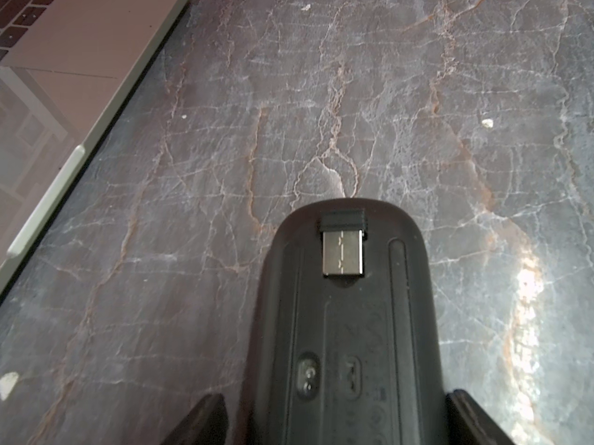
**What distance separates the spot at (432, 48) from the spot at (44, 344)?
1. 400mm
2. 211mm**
2

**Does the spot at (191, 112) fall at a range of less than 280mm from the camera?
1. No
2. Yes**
2

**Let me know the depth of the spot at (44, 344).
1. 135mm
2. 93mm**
1

